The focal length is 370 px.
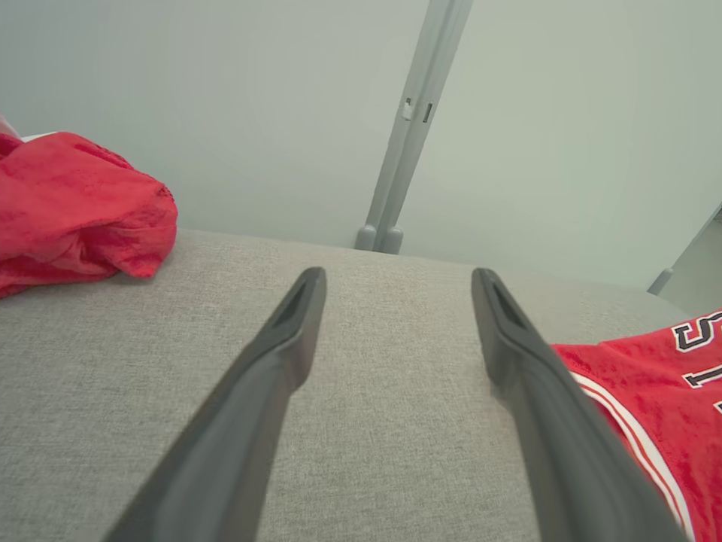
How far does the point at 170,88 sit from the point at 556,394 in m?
0.58

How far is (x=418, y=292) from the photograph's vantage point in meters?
0.36

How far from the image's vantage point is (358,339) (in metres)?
0.29

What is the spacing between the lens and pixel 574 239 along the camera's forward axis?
82.8cm

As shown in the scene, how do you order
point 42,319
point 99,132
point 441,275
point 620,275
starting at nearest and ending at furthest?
point 42,319, point 441,275, point 99,132, point 620,275

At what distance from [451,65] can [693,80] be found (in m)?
0.52

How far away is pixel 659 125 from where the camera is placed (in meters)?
0.68

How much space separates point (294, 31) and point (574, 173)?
58.8 centimetres

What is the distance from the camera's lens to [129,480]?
0.18 metres

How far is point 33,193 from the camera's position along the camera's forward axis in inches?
9.24

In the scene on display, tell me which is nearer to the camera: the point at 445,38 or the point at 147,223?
the point at 147,223

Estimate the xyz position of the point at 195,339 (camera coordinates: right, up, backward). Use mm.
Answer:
(-108, -45, -249)

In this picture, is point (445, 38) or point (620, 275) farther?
point (620, 275)

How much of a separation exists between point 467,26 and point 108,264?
1.811ft

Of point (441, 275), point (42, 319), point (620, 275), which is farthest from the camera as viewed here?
point (620, 275)

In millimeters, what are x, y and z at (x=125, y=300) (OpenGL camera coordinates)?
(-162, -20, -263)

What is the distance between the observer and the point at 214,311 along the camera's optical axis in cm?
27.4

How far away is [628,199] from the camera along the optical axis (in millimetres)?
790

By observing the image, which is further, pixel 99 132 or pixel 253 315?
pixel 99 132

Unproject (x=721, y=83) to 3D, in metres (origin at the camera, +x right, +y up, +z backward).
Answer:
(0.730, 0.381, -0.651)

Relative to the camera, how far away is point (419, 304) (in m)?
0.35

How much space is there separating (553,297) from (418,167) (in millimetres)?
326

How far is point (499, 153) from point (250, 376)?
68.4 centimetres
